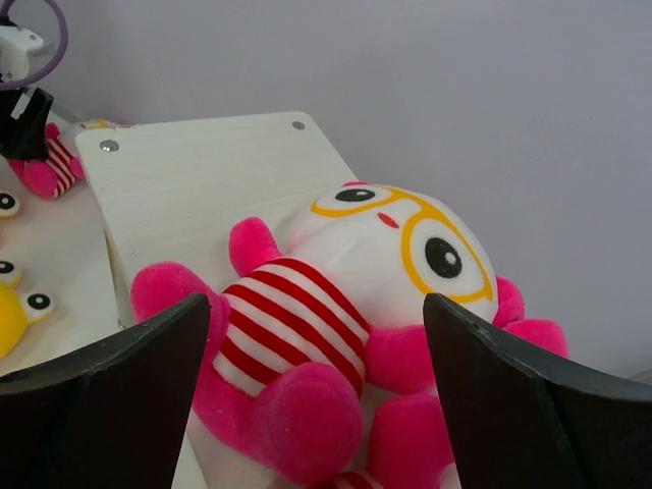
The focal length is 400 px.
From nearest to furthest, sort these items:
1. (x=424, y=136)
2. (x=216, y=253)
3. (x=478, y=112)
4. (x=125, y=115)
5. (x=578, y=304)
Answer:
(x=216, y=253)
(x=478, y=112)
(x=424, y=136)
(x=578, y=304)
(x=125, y=115)

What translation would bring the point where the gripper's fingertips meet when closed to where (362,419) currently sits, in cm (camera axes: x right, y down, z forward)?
(1.6, 4.0, -0.9)

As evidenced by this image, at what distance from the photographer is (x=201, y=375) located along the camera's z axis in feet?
0.549

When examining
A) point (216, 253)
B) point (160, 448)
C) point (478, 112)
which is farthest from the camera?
point (478, 112)

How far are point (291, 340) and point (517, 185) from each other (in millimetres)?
403

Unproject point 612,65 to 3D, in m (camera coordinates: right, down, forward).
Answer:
(0.261, -0.166, 0.359)

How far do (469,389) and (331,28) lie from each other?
0.448 metres

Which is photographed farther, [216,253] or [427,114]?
[427,114]

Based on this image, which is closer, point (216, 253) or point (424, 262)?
point (424, 262)

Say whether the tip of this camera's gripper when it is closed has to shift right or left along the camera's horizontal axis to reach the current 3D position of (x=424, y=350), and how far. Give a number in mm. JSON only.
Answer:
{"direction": "right", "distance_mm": 45}

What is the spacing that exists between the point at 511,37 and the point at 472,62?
0.042 meters

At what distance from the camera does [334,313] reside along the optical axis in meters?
0.175

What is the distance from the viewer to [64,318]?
53.1cm

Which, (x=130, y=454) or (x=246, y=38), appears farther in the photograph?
(x=246, y=38)

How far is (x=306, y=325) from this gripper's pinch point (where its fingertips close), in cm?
2.4

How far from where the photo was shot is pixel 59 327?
1.715ft

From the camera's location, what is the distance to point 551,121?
410 mm

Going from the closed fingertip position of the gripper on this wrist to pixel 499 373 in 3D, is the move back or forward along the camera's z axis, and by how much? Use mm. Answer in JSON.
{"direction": "back", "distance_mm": 62}

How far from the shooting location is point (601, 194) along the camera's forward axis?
43.4 centimetres

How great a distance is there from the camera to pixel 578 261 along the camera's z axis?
1.628 ft

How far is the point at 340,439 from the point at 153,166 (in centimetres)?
23.0

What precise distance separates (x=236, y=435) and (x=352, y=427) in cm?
5.6

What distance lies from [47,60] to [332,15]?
37.4 cm

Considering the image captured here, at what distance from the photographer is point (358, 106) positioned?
494 mm

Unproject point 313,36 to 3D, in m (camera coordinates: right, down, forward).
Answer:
(-0.015, -0.247, 0.462)

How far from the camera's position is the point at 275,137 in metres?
0.345

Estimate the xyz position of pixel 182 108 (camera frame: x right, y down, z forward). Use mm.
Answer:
(-224, -219, 622)
